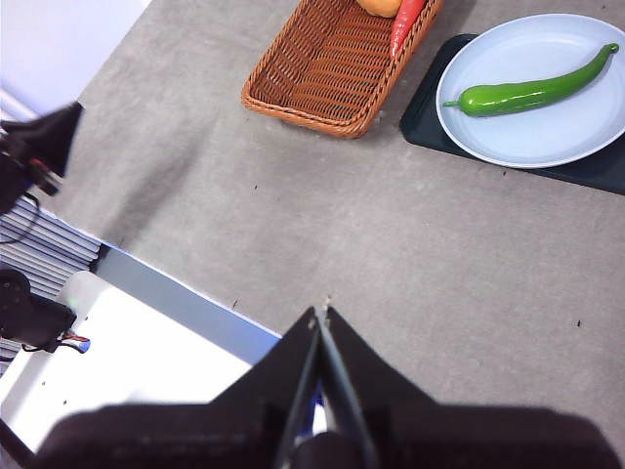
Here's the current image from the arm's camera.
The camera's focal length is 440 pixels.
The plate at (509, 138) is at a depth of 46.4 cm.
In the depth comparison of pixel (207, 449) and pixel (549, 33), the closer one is pixel (207, 449).
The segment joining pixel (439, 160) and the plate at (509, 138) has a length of 7.3 cm.
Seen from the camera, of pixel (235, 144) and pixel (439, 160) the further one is pixel (235, 144).
